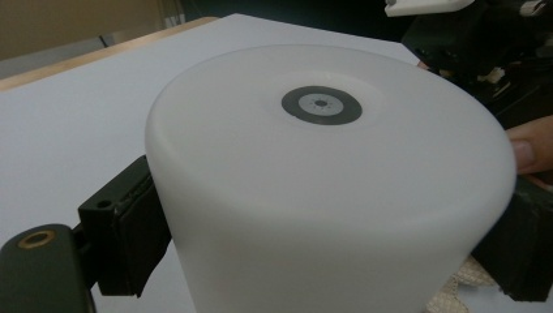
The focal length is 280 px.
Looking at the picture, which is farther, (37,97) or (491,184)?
(37,97)

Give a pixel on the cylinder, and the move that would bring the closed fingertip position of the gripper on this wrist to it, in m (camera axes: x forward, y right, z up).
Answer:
[326, 189], offset (-0.066, -0.002, -0.003)

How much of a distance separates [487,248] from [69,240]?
10.0 centimetres

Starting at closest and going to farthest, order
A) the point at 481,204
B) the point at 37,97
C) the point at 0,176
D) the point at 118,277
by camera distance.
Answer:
the point at 481,204 → the point at 118,277 → the point at 0,176 → the point at 37,97

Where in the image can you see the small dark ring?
(321,104)

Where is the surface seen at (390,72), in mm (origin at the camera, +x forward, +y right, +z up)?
(76, 31, 23)

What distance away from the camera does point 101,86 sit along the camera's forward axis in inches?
12.91

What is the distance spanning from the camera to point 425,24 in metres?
0.141

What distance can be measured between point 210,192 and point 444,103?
0.057 metres

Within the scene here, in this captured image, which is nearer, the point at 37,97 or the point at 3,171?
the point at 3,171

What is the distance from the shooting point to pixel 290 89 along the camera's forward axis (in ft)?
0.224

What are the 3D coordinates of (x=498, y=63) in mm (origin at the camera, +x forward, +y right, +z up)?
(132, 105, 44)

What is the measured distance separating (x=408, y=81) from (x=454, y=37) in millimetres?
75

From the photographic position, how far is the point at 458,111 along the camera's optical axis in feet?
0.209

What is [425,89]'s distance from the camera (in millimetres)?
70

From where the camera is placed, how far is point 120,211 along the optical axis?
0.064 m

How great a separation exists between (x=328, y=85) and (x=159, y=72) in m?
0.343

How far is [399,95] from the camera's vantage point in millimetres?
68

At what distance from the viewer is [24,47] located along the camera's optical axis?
1.214 m
